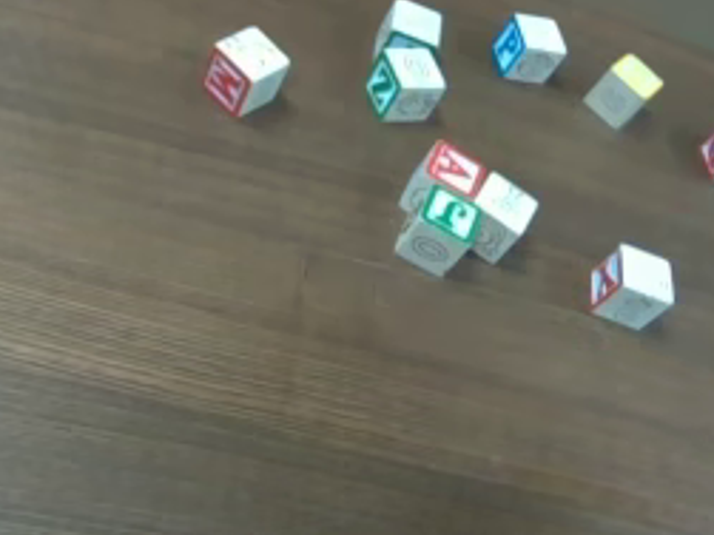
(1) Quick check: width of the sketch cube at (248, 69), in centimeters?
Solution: About 4.1 cm.
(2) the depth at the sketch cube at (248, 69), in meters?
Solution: Approximately 0.473 m.
